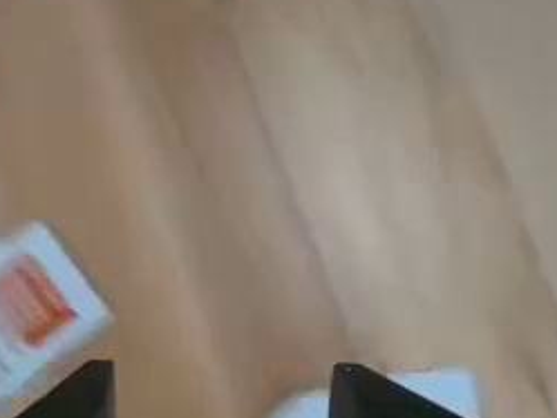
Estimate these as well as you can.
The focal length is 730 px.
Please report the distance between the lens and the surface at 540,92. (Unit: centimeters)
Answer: 20.7 centimeters
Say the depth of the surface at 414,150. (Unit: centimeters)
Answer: 20.0 centimeters
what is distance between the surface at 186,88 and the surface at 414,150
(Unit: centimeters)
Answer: 6.2 centimeters
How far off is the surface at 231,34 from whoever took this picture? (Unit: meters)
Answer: 0.198 meters
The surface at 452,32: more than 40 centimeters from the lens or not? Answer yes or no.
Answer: no
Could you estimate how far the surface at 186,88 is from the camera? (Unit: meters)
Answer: 0.194 meters
